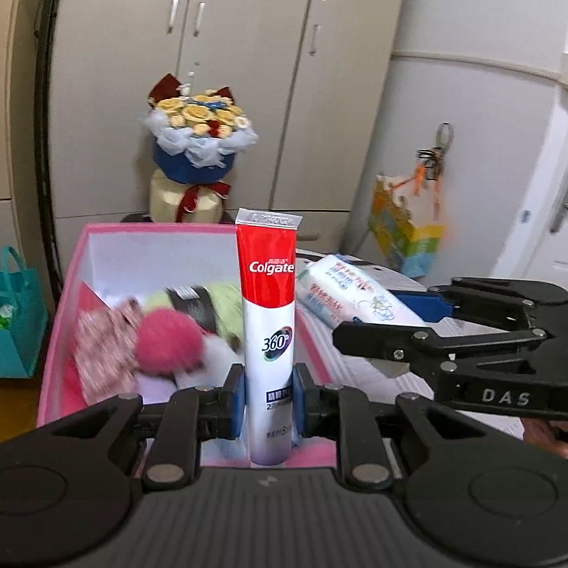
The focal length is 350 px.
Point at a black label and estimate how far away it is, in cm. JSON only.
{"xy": [192, 299], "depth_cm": 34.9}
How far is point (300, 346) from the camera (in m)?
0.303
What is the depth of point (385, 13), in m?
0.861
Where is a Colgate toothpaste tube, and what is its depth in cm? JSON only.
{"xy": [265, 234], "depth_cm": 13.8}
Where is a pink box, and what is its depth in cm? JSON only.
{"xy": [119, 261], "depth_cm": 39.9}
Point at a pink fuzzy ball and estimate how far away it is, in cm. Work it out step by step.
Position in the image: (168, 338)
Edge pixels: (136, 341), (202, 341)
Size in pixels = 202 - 136 = 66 px
True size: about 5.6 cm
Distance = focal length * true size / size in pixels = 350 * 5.6 / 66 = 29.7 cm
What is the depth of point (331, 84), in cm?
97.7
